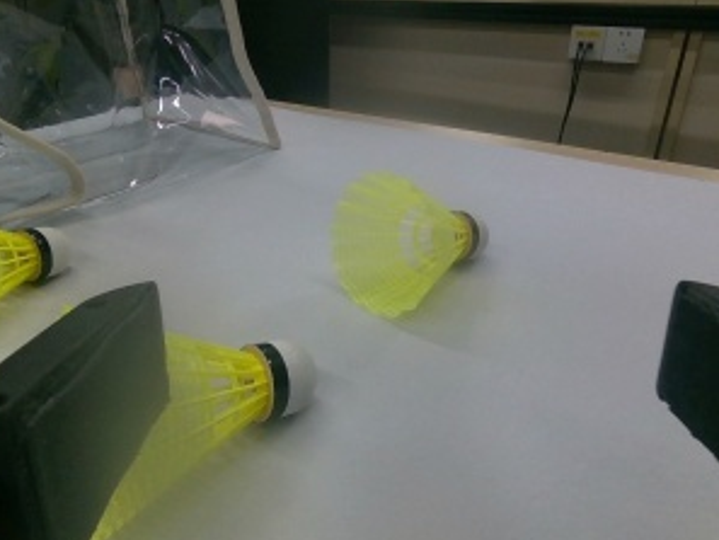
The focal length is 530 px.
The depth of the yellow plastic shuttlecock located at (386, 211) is 25 centimetres.
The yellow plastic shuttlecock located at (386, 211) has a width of 6 centimetres.
